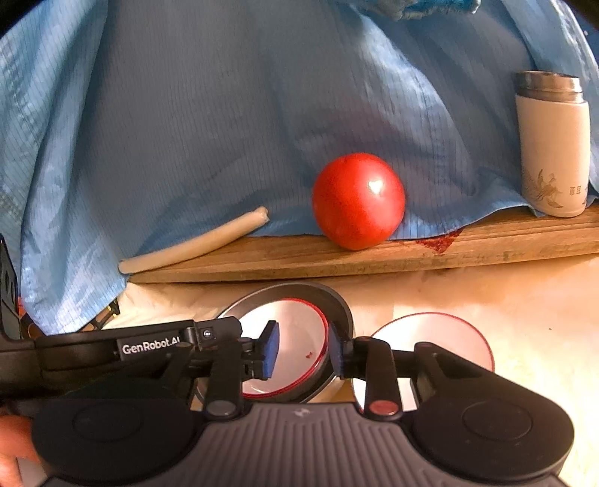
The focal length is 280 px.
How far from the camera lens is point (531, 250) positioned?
0.146 metres

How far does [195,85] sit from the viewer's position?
22.8cm

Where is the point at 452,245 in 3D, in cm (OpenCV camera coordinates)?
(10.4, -0.9, 17.7)

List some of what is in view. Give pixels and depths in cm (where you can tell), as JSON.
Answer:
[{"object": "plate", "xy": [295, 337], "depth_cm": 21.2}, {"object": "wooden board", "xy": [336, 258], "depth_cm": 21.4}, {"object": "blue coat", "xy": [262, 112], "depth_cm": 23.3}, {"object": "white flask", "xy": [552, 150]}, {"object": "pale long stick-like vegetable", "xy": [195, 242], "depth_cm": 29.4}, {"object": "red tomato", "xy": [359, 200], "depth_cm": 18.3}]

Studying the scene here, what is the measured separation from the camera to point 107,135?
0.254 meters

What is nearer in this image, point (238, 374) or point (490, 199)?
point (238, 374)

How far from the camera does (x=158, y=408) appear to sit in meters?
0.050

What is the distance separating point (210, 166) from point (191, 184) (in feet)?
0.114

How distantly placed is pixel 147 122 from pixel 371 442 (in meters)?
0.344

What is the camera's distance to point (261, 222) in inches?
11.35

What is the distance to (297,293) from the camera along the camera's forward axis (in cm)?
22.8

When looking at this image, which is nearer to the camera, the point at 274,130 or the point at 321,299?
the point at 321,299

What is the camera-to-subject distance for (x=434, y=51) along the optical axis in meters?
0.165

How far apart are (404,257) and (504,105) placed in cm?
16.3

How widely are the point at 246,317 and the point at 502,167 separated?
0.262m

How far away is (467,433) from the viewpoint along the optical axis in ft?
0.135

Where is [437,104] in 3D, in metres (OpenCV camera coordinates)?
(0.105, -0.121, 0.175)

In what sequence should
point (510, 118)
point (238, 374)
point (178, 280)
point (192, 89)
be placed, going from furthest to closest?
point (178, 280), point (192, 89), point (510, 118), point (238, 374)
